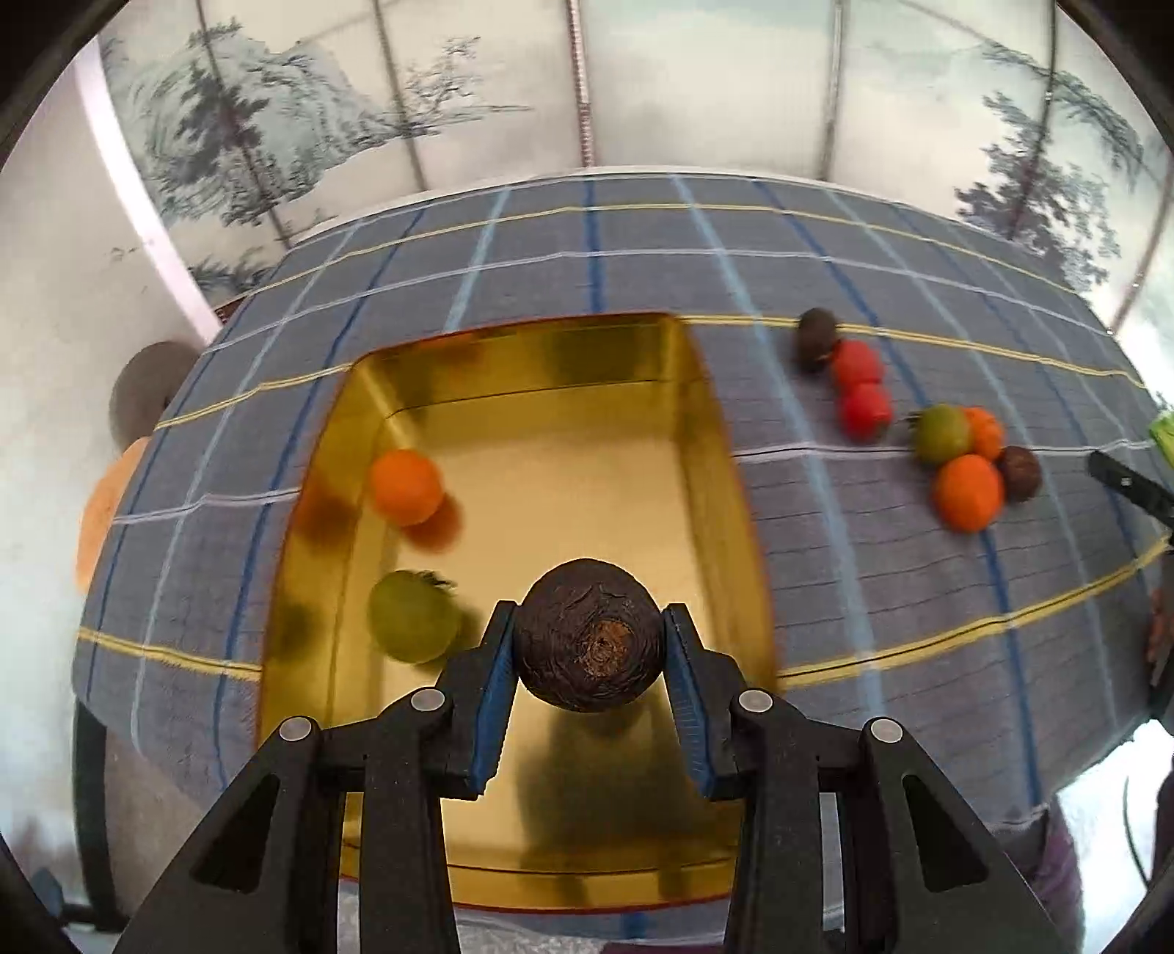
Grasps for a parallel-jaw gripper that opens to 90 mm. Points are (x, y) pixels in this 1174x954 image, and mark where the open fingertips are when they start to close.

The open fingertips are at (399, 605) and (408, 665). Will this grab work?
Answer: No

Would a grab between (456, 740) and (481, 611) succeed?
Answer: No

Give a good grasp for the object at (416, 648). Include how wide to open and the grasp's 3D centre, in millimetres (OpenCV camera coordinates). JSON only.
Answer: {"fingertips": [[386, 684], [466, 567]], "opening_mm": 62, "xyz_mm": [-68, 54, 174]}

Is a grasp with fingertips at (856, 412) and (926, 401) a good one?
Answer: No

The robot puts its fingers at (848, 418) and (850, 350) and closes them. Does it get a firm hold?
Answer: No

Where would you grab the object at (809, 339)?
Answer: [[810, 392], [884, 372]]

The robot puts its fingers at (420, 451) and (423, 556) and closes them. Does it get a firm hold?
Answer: Yes

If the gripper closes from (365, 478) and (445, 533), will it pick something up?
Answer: No

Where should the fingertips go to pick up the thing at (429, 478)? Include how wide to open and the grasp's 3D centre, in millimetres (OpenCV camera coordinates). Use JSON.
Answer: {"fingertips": [[420, 446], [431, 560]], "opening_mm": 68, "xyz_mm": [-79, 1, 208]}

